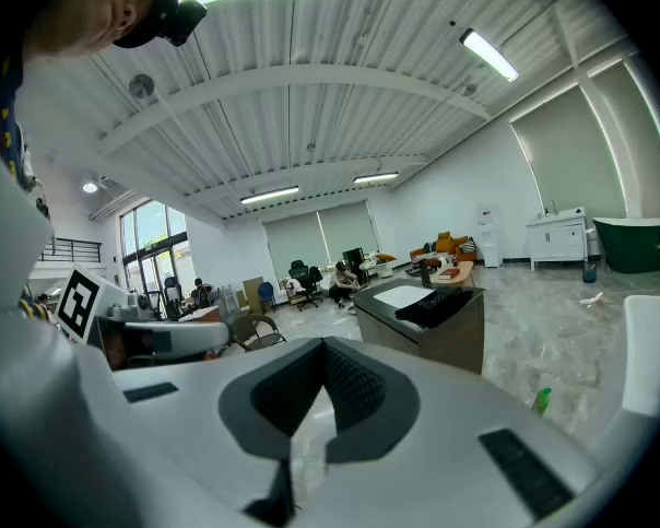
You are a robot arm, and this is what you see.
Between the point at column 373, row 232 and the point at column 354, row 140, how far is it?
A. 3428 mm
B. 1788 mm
A

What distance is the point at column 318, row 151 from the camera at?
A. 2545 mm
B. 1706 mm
A

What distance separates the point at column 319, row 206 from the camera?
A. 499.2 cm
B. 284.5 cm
A

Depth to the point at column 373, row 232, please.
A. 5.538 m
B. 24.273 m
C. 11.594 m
A

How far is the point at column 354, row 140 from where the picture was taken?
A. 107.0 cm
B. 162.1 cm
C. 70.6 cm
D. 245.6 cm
D

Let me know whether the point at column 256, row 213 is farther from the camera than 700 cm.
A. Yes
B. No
B

